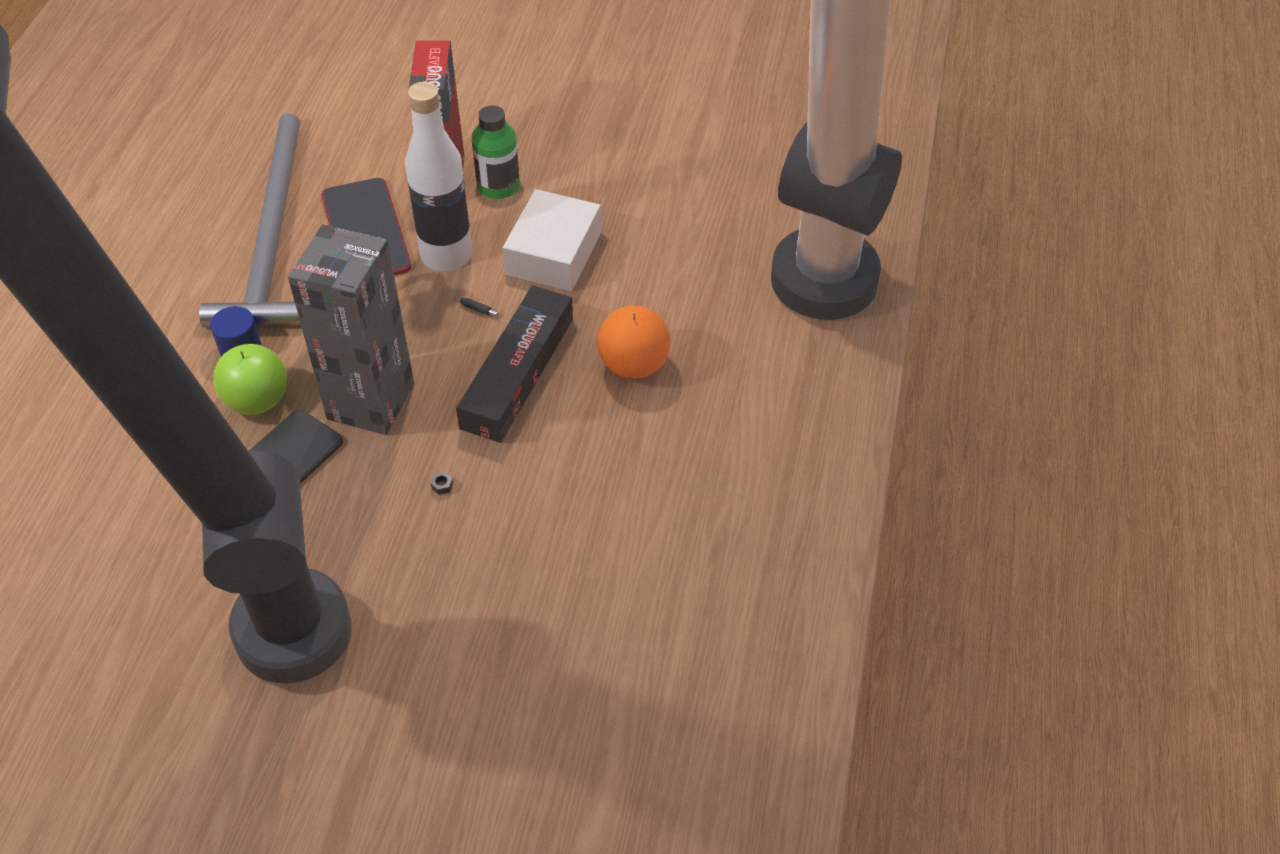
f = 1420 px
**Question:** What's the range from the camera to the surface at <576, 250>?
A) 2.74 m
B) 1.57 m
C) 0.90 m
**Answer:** B

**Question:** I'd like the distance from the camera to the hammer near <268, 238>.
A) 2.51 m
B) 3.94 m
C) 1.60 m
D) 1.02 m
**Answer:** C

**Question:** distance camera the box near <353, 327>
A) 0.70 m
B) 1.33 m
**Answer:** B

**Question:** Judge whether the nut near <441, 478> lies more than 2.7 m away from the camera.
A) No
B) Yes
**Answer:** A

